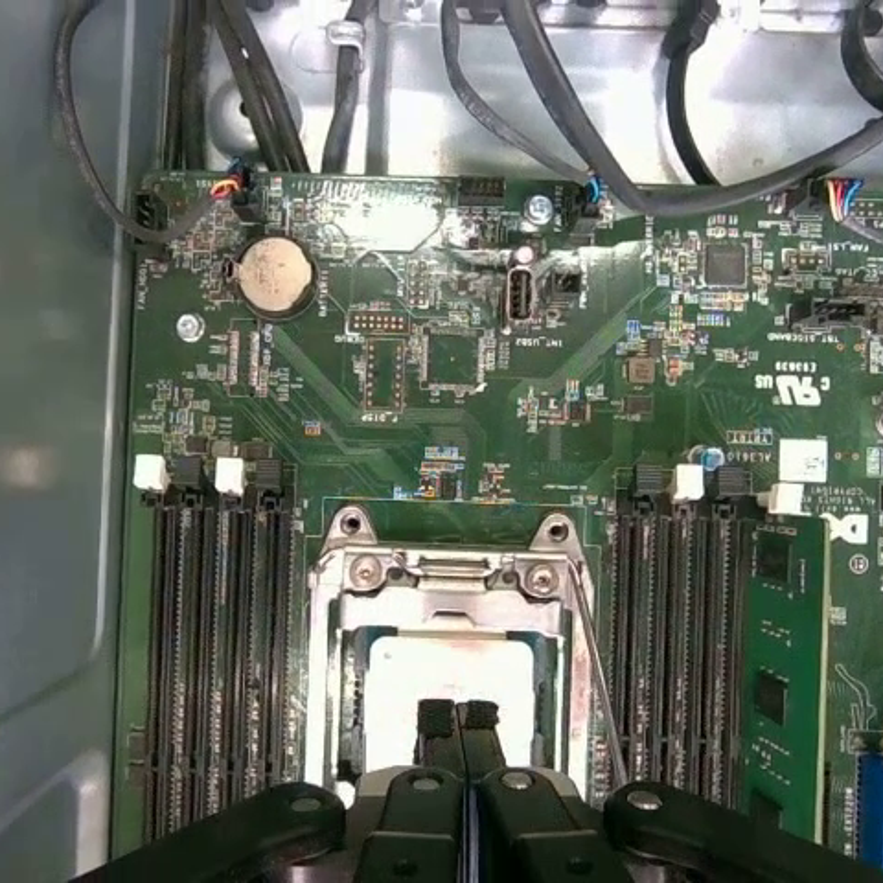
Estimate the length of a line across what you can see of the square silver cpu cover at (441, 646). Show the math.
True size: about 7.4 cm
Opposite edges: (310, 645), (588, 649)
Size in the image = sqrt((588 - 310)^2 + (649 - 645)^2) = 278 px
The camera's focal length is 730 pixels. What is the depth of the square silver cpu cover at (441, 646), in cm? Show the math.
Distance = focal length * true size / size in the image = 730 * 7.4 / 278 = 19.4 cm
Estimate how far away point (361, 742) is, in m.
0.191
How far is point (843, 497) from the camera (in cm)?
19.7
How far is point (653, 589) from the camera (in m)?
0.195
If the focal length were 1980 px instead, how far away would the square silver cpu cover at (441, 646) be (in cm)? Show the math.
Distance = focal length * true size / size in the image = 1980 * 7.4 / 278 = 52.7 cm
